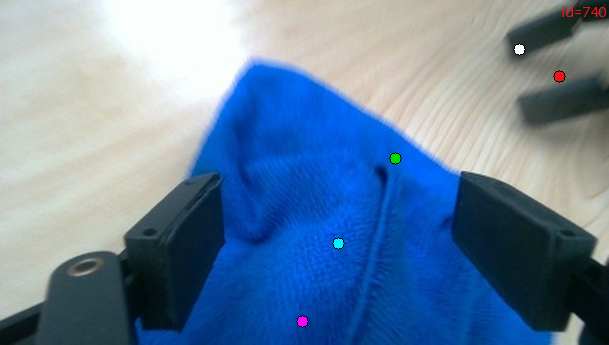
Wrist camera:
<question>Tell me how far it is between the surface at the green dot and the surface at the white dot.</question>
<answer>17.0 cm</answer>
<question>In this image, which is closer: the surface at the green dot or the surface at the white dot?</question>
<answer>the surface at the green dot</answer>
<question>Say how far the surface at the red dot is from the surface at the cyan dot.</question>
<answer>25.3 cm</answer>
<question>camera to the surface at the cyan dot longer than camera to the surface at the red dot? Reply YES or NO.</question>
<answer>NO</answer>
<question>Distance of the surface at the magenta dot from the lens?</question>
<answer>9.4 cm</answer>
